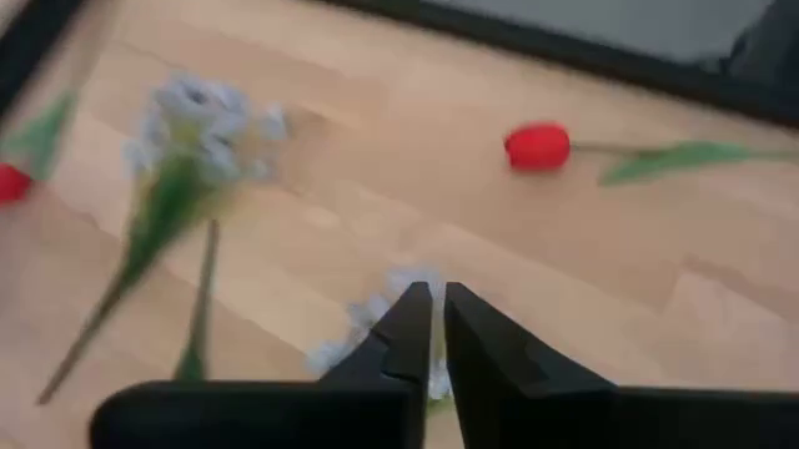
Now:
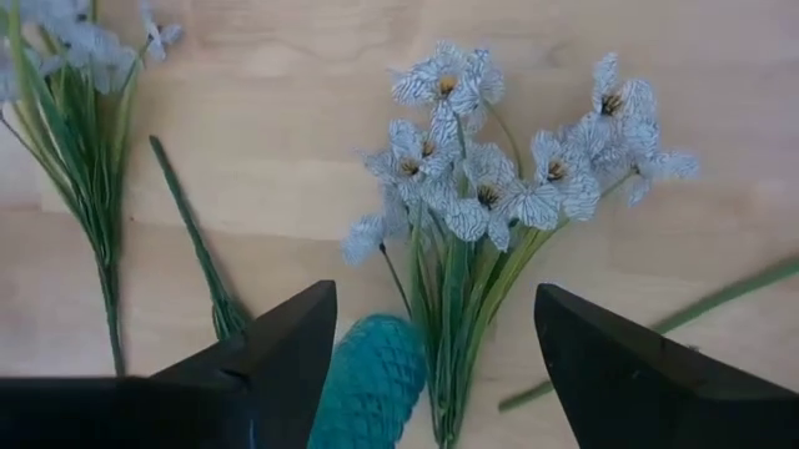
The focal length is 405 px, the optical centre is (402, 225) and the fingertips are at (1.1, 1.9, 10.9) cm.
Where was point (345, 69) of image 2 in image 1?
[363, 245]
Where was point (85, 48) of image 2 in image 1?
[215, 157]
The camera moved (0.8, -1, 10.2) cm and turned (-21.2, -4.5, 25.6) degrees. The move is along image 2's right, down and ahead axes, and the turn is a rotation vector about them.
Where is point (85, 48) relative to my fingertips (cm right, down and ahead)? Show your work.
In image 1: (215, 157)
Lens distortion: small
Without the rotation = (215, 157) rotated by (21.2, 4.5, -25.6) degrees = (190, 89)
Disparity in x = 190 - 85 = 105 px
Pixels from centre = 190 - 402 = -212 px
Depth = (focal length * move right - pixels from centre * move ahead) / disparity = (405 * 0.8 - (-212) * 10.2) / 105 = (324 - (-2162.4)) / 105 = 2486.4 / 105 = 23.7 cm
Right of the camera ~ -18.8 cm
Down from the camera ~ -10.5 cm
From the fingertips = (right, down, depth) - fingertips = (-18.8, -10.5, 23.7) - (1.1, 1.9, 10.9) = (-19.9, -12.4, 12.8) cm
Between the fingers? no
